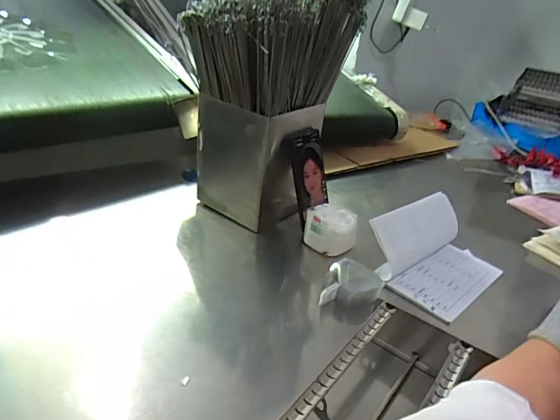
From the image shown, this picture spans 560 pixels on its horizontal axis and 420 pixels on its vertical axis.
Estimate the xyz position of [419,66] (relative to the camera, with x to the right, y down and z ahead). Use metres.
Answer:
(0.526, -0.539, 1.586)

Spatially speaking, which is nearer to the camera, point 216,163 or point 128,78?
point 216,163

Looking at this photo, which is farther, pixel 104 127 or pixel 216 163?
pixel 104 127

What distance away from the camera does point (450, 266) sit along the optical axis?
664 millimetres

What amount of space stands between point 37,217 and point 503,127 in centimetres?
127.1

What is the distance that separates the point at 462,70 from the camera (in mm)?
1679

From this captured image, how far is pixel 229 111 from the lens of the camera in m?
0.651

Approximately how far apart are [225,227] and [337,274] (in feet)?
0.706

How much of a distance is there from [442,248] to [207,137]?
1.403 feet

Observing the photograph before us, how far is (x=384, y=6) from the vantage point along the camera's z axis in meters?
1.412

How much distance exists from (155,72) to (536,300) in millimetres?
1357

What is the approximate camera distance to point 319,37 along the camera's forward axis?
678mm

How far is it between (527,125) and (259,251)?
94.1 centimetres

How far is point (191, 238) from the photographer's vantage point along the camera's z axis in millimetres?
675

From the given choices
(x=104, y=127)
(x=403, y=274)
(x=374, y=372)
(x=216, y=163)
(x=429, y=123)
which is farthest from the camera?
(x=429, y=123)

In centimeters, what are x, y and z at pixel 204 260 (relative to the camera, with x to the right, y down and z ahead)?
(-11.2, 7.5, 63.1)

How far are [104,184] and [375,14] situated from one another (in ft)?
3.485

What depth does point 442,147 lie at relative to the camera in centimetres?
117.0

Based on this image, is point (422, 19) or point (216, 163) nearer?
point (216, 163)

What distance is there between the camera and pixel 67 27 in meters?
0.950

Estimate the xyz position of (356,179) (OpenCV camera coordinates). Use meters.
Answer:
(0.175, -0.070, 0.964)

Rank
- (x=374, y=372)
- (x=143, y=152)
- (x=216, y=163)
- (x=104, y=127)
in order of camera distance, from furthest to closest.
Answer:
1. (x=143, y=152)
2. (x=104, y=127)
3. (x=216, y=163)
4. (x=374, y=372)

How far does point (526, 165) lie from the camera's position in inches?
42.04
